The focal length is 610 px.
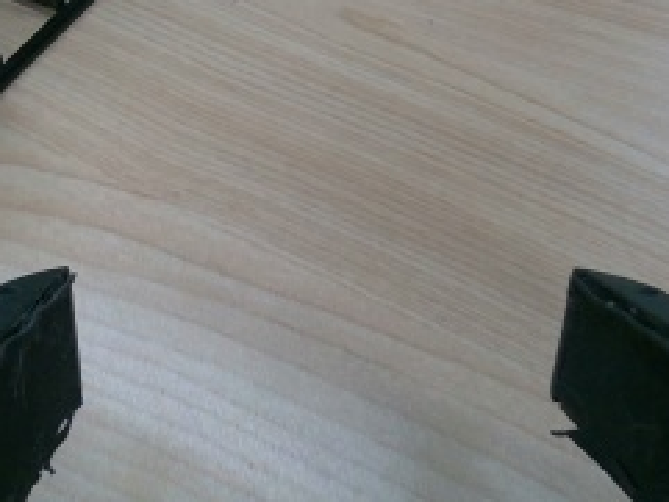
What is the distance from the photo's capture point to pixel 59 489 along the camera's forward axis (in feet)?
0.394

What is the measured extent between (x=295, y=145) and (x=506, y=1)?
0.314 feet

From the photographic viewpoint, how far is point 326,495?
127 mm

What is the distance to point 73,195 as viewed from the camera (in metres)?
0.158

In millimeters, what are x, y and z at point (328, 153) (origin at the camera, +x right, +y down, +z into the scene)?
(-2, -28, 174)

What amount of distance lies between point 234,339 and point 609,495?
8.8 cm

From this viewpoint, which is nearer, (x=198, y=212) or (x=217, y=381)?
(x=217, y=381)

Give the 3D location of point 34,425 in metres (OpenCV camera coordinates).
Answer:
(-0.039, 0.023, 0.075)

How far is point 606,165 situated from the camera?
18.1 centimetres

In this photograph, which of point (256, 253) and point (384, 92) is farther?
point (384, 92)

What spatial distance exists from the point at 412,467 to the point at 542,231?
0.241ft

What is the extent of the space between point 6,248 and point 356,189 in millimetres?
94

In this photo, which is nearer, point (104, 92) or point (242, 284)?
point (242, 284)

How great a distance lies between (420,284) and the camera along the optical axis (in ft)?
0.512

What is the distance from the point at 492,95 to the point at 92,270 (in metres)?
0.128

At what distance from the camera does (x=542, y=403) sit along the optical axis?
0.144 m

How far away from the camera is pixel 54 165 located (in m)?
0.162

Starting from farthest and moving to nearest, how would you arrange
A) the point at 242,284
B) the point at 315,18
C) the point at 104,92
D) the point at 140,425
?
the point at 315,18
the point at 104,92
the point at 242,284
the point at 140,425

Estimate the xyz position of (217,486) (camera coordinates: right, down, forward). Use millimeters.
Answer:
(-25, 50, 125)

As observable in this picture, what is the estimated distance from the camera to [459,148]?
0.588ft

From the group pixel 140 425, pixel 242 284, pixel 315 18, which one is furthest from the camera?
pixel 315 18

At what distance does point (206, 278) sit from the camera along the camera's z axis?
0.150 meters

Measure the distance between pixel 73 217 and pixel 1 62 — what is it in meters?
0.061
